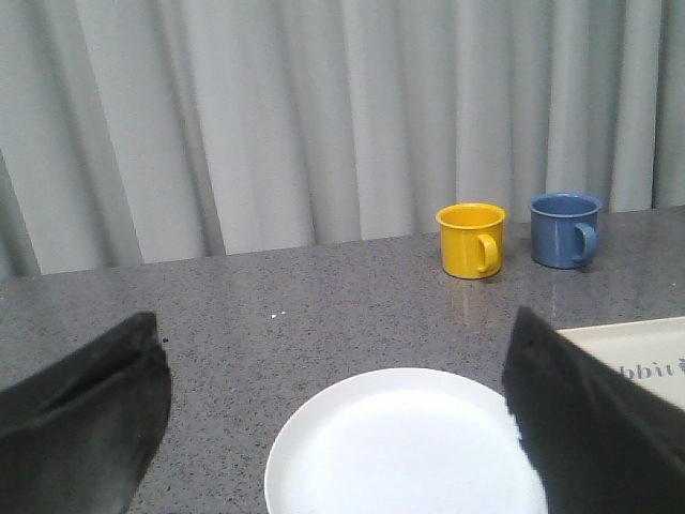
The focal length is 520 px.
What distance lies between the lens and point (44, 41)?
2.160 ft

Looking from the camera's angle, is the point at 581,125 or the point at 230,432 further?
the point at 581,125

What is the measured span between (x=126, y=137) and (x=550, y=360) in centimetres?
68.5

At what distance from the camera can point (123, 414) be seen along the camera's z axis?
0.285 feet

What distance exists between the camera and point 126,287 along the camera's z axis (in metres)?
0.700

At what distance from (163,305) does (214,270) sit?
3.82 inches

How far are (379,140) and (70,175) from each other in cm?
41.9

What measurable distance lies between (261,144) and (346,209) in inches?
5.94

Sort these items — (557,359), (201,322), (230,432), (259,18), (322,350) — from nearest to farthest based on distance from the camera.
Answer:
(557,359) → (230,432) → (322,350) → (201,322) → (259,18)

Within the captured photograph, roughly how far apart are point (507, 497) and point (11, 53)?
0.712 meters

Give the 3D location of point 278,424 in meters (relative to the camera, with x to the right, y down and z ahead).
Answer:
(-0.052, 0.155, 0.427)

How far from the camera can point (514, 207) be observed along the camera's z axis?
0.753 meters

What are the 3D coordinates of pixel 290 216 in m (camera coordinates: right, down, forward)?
(-0.074, -0.023, 0.738)

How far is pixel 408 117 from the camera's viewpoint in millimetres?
701

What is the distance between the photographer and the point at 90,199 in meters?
0.740

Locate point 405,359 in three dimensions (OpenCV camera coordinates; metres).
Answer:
(0.057, 0.116, 0.486)

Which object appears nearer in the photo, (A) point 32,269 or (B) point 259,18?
(B) point 259,18

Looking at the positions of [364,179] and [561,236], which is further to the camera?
[364,179]

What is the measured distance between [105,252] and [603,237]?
68.6cm

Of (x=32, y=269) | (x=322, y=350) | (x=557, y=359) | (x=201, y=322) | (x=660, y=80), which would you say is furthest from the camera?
(x=32, y=269)

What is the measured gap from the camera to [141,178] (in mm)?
705

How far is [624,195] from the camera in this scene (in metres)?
0.730

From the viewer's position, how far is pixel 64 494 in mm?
74
